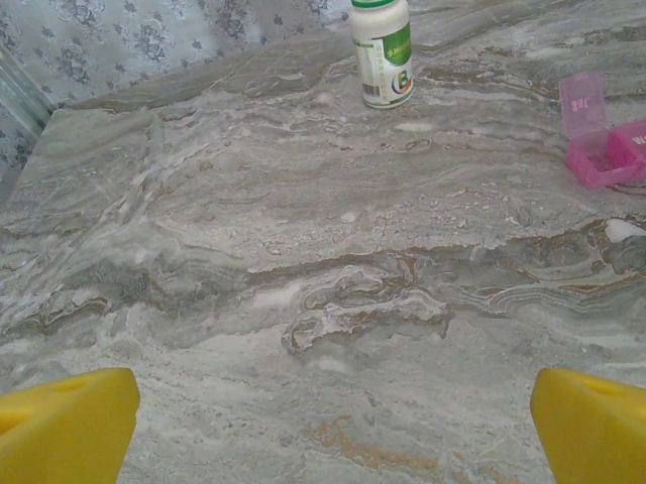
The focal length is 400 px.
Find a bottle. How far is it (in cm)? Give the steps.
Position in the image: (383, 49)
Edges: (357, 55), (411, 51)
Apparent size = sqrt((411 - 357)^2 + (55 - 51)^2) = 54 px
Actual size ≈ 4.7 cm
Depth = focal length * actual size / apparent size = 400 * 4.7 / 54 = 34.8 cm
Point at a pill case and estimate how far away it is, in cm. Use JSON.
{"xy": [605, 150], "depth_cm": 26.7}
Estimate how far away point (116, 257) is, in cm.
33.6
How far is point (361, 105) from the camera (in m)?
0.392
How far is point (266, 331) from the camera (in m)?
0.261
